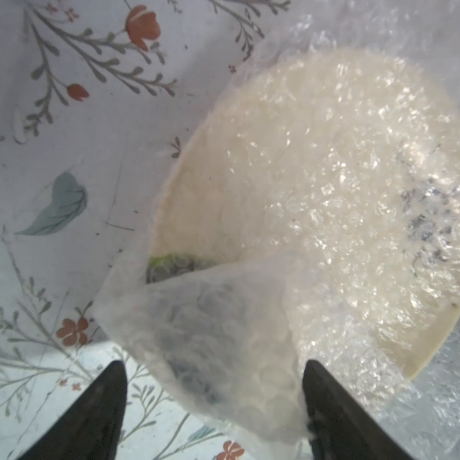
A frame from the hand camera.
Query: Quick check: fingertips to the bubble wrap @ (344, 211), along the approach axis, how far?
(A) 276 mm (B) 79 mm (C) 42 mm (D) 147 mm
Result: (C) 42 mm
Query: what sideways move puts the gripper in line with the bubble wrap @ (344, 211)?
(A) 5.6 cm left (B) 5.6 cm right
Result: (B) 5.6 cm right
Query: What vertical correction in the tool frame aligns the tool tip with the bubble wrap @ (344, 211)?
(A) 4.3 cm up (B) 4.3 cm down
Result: (A) 4.3 cm up
